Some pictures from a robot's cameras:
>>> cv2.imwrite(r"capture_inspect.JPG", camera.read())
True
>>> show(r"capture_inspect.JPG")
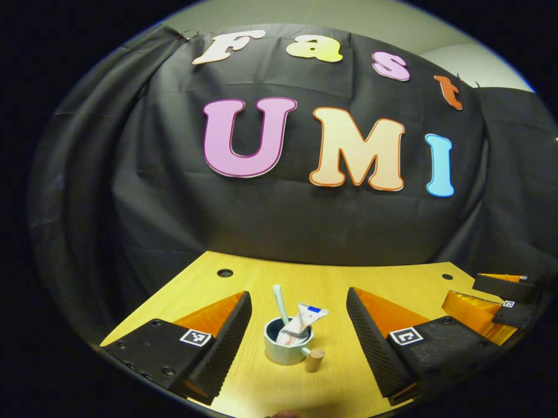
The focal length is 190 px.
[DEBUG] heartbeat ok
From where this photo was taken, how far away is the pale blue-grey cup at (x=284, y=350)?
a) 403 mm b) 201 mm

b

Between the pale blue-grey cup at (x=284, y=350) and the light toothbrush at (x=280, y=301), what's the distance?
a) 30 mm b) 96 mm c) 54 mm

b

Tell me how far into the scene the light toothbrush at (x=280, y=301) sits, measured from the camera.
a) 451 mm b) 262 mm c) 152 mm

b

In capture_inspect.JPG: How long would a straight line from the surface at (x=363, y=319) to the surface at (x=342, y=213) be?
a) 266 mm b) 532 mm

b

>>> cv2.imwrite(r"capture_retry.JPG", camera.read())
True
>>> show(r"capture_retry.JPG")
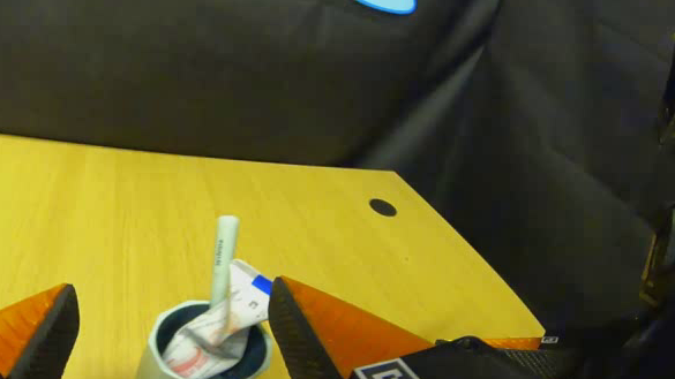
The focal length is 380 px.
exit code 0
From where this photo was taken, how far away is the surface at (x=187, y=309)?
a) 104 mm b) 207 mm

b

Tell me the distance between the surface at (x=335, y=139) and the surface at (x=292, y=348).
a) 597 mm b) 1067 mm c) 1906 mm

a

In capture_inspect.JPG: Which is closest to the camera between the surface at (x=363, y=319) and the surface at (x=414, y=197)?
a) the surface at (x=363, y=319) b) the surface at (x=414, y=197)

a

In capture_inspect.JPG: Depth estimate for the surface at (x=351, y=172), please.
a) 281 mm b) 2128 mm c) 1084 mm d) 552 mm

d

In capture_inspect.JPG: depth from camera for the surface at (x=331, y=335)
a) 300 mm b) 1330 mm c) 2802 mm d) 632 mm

a

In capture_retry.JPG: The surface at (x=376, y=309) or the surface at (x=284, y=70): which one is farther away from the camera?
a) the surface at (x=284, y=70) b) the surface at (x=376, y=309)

a

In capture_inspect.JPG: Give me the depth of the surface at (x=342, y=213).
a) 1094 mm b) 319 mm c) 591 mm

c

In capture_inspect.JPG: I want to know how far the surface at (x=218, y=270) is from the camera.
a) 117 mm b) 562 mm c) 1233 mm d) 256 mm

b

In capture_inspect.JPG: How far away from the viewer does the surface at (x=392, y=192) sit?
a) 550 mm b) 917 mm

a

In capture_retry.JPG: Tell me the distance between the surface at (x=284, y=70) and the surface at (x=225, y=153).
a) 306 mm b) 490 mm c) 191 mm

c

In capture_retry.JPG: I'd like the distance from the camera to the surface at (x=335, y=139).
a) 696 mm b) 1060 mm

a

